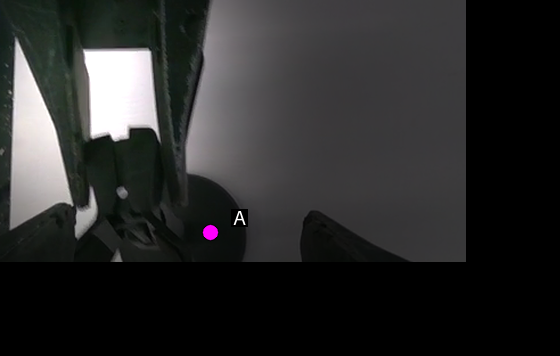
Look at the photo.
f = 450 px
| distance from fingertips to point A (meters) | 0.23 |
